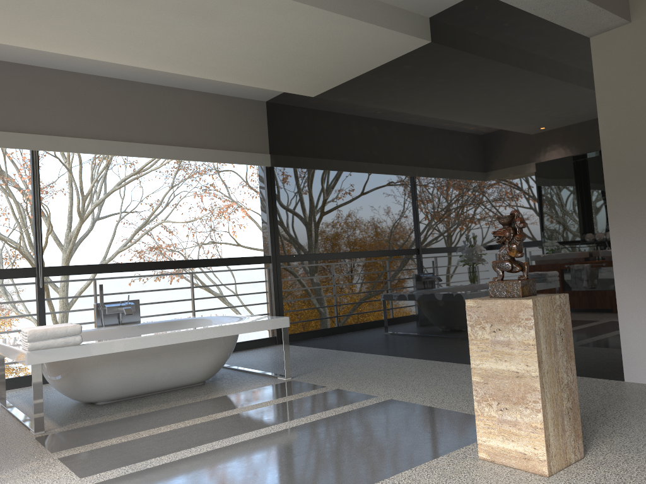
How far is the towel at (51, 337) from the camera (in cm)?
360.6
